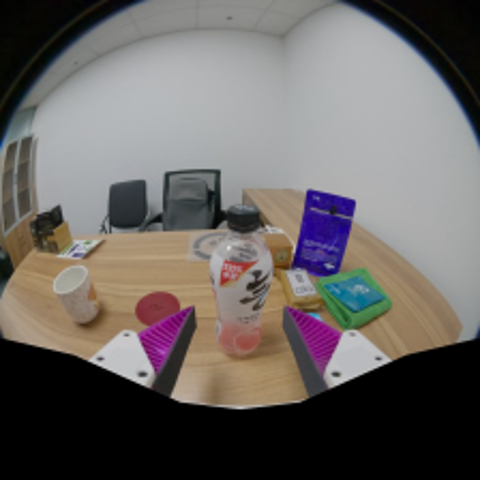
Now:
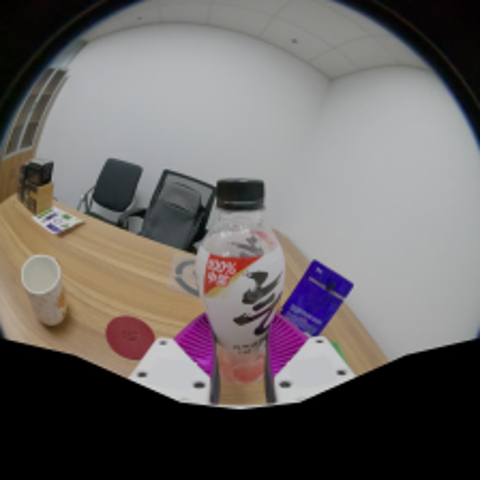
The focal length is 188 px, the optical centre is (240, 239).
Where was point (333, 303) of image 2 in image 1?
[343, 226]
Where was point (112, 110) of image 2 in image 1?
[95, 144]
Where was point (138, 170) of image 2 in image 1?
[142, 183]
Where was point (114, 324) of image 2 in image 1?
[142, 302]
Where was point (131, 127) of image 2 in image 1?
[120, 150]
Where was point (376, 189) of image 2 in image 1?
[361, 116]
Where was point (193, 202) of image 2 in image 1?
[201, 190]
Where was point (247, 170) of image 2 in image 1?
[241, 144]
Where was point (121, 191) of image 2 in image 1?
[133, 208]
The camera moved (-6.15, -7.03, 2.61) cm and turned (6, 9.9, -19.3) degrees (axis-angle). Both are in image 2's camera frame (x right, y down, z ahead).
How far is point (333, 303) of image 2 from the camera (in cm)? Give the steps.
Same point in image 1: (343, 226)
Lens distortion: too large to triangulate
Estimated depth ≈ 37.4 cm
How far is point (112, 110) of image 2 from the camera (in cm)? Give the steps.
Same point in image 1: (95, 144)
Lens distortion: too large to triangulate
Estimated depth ≈ 106.8 cm
